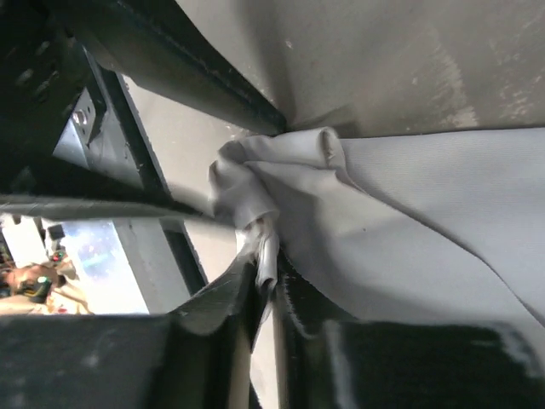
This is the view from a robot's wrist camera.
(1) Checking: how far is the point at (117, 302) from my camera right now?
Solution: Roughly 459 mm.
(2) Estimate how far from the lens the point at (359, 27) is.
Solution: Roughly 92 mm.
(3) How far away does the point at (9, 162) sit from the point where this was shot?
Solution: Roughly 72 mm.
